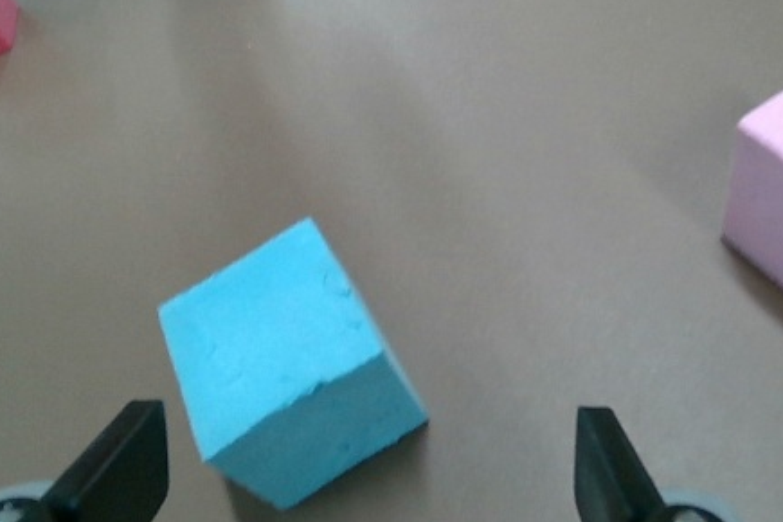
Q1. Exercise: find the lateral displacement from the fingertips to the blue block @ (294, 384).
A1. left: 1.1 inches

Q2. Tool tip moves 0.8 inches along its heading. Still short of the blue block @ (294, 384) afterwards? Write 1 for yes and 0 for no.
A2. 1

